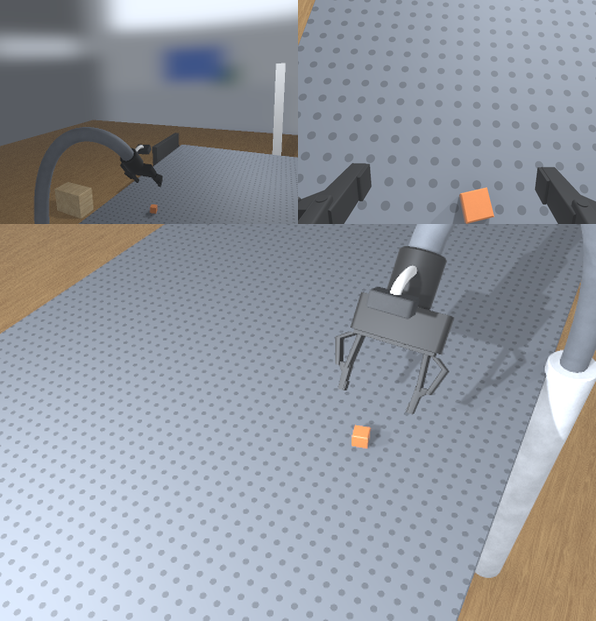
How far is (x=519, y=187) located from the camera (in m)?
0.254

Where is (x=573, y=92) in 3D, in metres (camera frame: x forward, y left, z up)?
(0.298, -0.164, 0.025)

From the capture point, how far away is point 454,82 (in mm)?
304

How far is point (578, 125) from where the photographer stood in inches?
11.06

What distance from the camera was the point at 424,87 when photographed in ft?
0.986

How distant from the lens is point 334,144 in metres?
0.273

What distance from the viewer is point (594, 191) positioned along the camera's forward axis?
25.1cm

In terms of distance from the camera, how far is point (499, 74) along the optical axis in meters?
0.308

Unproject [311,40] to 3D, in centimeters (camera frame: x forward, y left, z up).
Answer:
(32.8, 18.2, 9.7)

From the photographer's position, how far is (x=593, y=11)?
0.353 m

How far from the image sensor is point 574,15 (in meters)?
0.349

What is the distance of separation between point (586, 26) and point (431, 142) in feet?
0.940

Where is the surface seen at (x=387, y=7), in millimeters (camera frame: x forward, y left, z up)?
(352, 88, 155)
